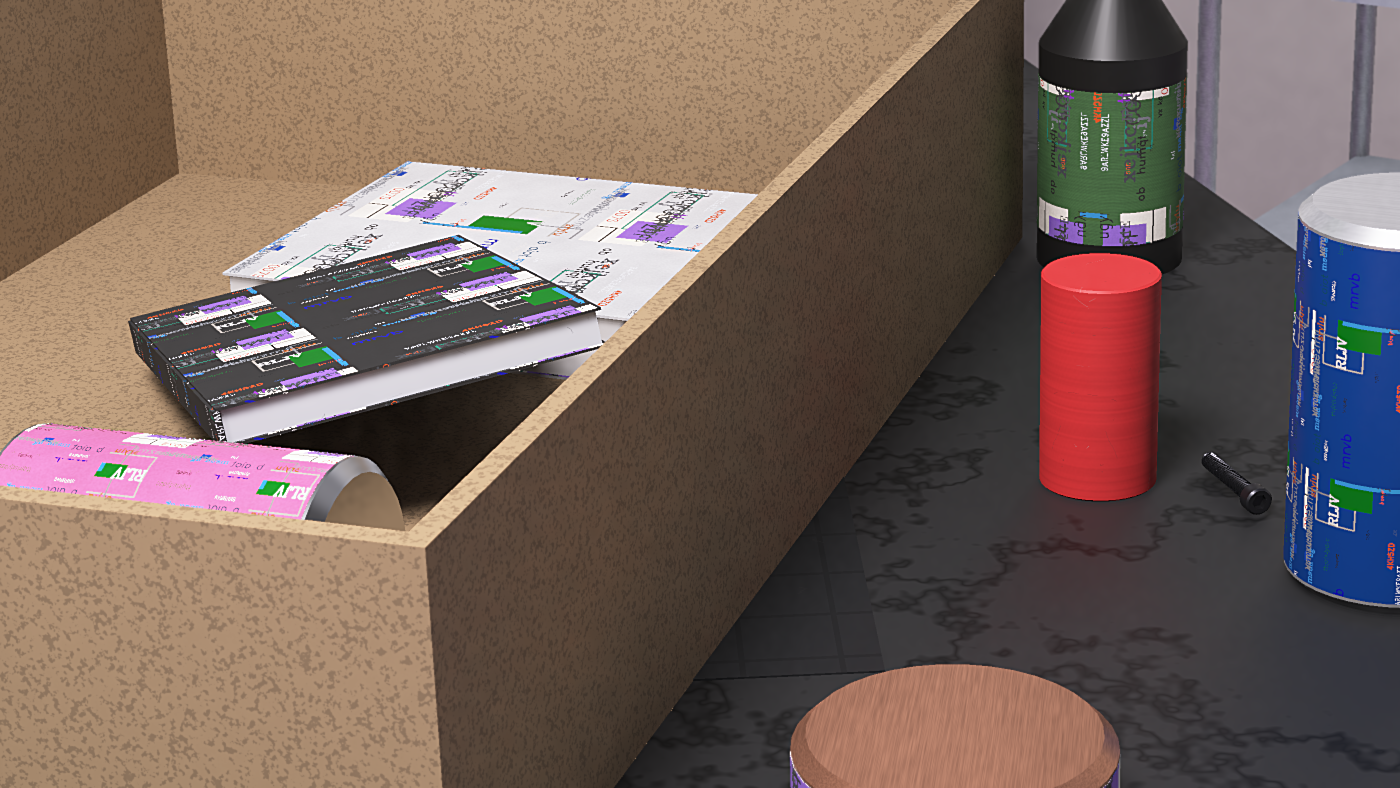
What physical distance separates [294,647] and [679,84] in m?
0.604

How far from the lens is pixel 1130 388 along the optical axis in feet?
3.210

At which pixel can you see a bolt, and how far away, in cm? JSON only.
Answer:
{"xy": [1238, 484], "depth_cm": 98.6}

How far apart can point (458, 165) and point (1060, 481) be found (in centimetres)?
41.6

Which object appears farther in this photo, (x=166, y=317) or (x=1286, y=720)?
(x=166, y=317)

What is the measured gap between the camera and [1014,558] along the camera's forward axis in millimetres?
952

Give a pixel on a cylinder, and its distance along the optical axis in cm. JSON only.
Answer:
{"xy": [1099, 376], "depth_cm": 97.5}

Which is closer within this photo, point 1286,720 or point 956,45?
point 1286,720

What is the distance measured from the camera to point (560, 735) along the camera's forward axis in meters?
0.777

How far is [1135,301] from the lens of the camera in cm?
96.8

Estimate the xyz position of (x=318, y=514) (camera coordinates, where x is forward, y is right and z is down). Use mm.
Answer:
(827, -106, 33)

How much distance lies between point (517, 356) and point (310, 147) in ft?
1.338

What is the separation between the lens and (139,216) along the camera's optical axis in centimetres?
130.8

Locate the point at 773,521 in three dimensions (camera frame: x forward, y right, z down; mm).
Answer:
(943, 23, 40)

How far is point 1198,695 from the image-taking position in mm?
860

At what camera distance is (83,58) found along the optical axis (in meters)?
1.278

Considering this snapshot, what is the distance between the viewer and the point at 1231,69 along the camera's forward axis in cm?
413.1

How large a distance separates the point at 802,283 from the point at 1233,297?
0.286m

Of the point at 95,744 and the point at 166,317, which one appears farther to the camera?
the point at 166,317
